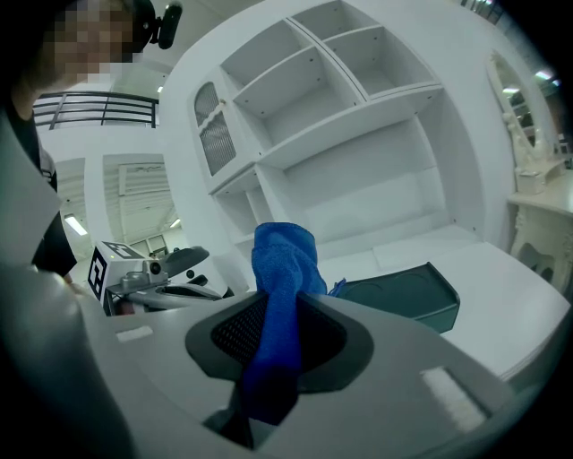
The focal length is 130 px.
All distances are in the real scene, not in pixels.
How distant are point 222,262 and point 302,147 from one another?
113.7 centimetres

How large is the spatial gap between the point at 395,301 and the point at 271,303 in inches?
10.38

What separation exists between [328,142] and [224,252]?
1103 millimetres

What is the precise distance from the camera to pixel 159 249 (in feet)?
11.529

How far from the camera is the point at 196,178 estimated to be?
1058mm

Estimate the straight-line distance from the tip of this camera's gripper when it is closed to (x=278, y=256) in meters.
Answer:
0.028

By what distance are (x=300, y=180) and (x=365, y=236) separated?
418 millimetres

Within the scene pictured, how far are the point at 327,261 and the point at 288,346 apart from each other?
1.981 ft

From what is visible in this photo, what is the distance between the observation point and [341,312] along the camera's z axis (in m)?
0.068

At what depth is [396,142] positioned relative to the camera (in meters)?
0.436

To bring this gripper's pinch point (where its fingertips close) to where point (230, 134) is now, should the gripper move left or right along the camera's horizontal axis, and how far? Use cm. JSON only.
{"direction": "left", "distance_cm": 20.7}

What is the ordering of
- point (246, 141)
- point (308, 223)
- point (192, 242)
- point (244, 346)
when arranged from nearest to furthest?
point (244, 346)
point (246, 141)
point (308, 223)
point (192, 242)

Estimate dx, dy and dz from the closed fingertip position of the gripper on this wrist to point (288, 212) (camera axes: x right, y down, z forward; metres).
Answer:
(0.023, -0.114, 0.469)

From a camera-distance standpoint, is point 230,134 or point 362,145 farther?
point 362,145

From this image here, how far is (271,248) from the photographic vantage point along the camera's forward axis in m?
0.118

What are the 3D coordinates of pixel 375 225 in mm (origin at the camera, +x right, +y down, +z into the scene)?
(425, -4, 566)

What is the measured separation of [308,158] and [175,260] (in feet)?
3.083

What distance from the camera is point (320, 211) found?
66.5 cm

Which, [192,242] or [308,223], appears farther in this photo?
[192,242]

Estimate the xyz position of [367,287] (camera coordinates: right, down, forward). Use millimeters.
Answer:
(195, 144, 275)

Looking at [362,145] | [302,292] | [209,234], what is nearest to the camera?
[302,292]

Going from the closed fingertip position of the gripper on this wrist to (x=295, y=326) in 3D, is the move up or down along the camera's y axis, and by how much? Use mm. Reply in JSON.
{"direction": "down", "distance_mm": 24}

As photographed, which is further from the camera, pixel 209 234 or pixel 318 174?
pixel 209 234

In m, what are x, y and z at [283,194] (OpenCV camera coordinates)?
(-0.007, -0.136, 0.579)

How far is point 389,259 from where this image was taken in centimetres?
41.8

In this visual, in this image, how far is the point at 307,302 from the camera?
0.280ft

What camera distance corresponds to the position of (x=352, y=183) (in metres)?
0.570
